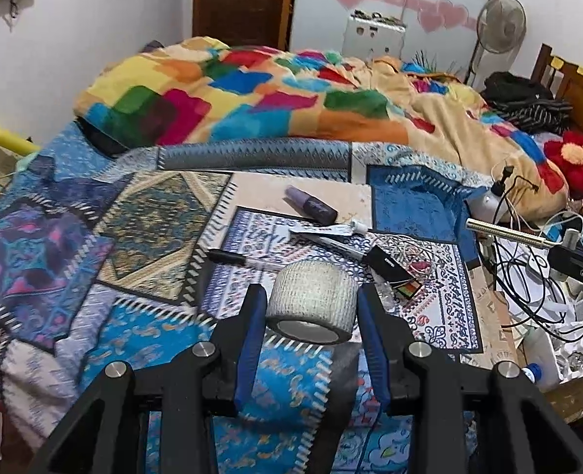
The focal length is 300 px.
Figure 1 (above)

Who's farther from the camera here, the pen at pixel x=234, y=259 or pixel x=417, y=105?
pixel x=417, y=105
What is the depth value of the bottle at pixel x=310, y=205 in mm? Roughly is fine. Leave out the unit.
385
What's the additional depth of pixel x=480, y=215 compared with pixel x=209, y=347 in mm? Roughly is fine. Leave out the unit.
383
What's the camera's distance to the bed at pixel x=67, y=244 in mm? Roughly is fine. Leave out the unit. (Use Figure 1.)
315
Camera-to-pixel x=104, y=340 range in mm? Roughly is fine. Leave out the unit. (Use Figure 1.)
257
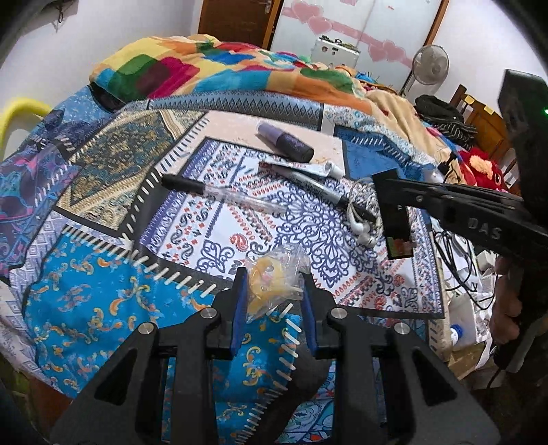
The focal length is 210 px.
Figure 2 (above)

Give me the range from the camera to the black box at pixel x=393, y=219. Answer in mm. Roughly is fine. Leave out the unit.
157
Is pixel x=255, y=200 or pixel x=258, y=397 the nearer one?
pixel x=258, y=397
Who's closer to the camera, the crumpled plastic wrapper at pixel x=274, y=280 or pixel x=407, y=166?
crumpled plastic wrapper at pixel x=274, y=280
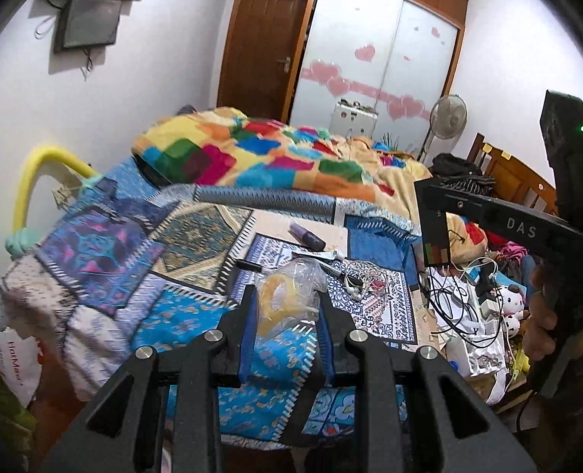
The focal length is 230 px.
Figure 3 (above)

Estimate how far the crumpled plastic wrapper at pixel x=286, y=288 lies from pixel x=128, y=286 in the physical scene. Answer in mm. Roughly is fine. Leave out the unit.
314
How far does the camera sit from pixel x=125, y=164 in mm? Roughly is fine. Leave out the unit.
575
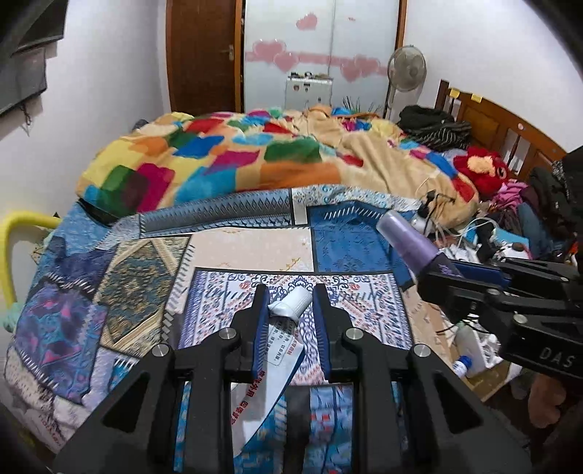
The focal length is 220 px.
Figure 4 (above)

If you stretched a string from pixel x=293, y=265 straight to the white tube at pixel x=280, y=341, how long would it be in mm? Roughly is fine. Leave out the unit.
235
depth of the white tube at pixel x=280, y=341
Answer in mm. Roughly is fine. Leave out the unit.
107
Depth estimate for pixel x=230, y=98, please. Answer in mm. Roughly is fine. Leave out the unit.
2112
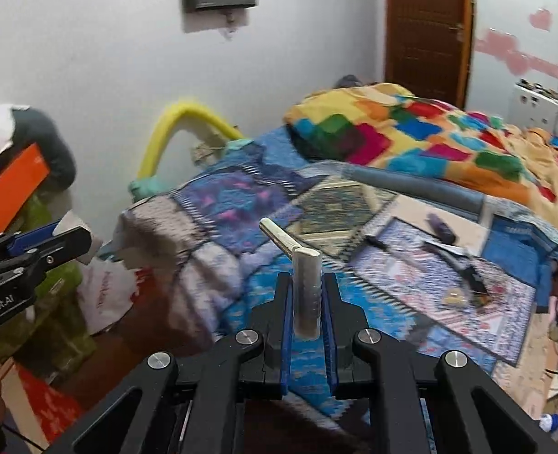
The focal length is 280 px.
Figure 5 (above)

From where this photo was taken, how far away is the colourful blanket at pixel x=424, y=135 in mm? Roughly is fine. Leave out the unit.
750
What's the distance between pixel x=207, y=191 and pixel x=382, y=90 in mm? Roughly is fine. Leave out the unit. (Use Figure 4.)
2109
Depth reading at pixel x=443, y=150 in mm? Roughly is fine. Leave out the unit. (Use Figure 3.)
1721
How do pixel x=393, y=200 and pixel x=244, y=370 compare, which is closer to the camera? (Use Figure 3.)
pixel x=244, y=370
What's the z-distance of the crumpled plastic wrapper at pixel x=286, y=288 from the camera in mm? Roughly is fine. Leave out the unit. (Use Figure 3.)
118
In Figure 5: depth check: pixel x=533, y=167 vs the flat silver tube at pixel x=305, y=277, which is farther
pixel x=533, y=167
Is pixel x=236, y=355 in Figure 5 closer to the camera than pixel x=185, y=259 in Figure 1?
yes
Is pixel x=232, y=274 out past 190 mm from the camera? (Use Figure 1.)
yes
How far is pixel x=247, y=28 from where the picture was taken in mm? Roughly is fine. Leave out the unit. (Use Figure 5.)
1203
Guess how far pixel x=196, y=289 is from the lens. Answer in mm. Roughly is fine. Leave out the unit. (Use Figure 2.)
138
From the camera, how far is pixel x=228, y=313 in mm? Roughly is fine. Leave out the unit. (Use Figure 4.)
278
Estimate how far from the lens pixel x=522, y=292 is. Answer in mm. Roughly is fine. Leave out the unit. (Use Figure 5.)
328
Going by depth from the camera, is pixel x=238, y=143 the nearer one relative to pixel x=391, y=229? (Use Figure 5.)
no
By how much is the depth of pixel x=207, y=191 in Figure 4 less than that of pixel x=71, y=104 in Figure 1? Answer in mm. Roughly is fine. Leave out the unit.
620
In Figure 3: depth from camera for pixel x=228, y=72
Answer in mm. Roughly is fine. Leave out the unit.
2128
